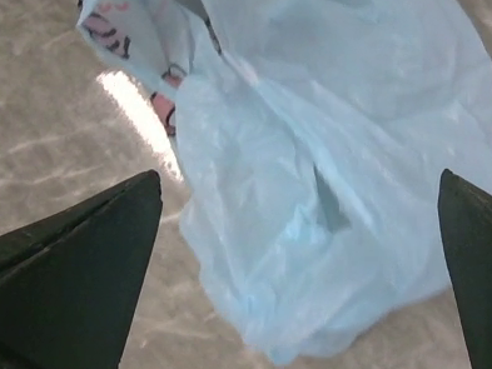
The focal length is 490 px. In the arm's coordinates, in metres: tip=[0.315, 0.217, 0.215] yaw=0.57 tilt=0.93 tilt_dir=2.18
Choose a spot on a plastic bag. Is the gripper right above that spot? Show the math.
Plastic bag: pixel (336, 85)
Going straight down, the gripper lands at: (317, 170)
Error right in the image ≈ 0.011 m
Error up in the image ≈ 0.044 m
Image right, in the arm's axes = (cos(yaw), sin(yaw)) = (cos(0.57), sin(0.57)) = (0.842, 0.540)
Image up, in the arm's axes = (-sin(yaw), cos(yaw)) = (-0.540, 0.842)
Move = error right · image right + error up · image up = 0.011 · (0.842, 0.540) + 0.044 · (-0.540, 0.842) = (-0.014, 0.043) m
New position = tip + move = (0.315, 0.217) + (-0.014, 0.043) = (0.301, 0.260) m
Distance to move = √((-0.014)² + 0.043²) = 0.045 m
Lined up (within 0.02 m)? 0.045 ≥ 0.02, so no
